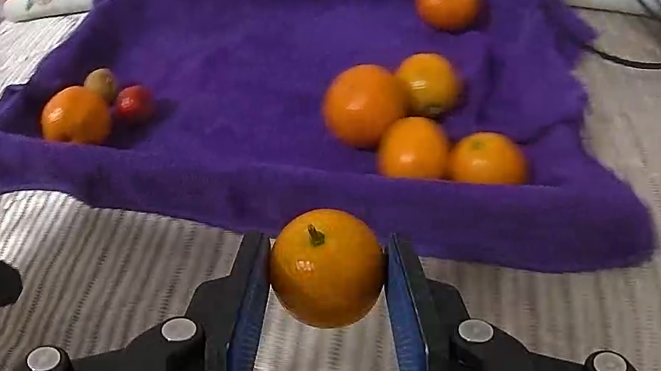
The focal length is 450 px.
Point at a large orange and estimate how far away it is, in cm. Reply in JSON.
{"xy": [324, 259], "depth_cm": 10.4}
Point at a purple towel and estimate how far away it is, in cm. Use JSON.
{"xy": [238, 50], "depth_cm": 31.2}
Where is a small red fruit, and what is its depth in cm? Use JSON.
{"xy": [136, 103], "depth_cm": 25.7}
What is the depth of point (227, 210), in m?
0.201
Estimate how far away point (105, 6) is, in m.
0.335
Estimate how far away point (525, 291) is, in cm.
16.8
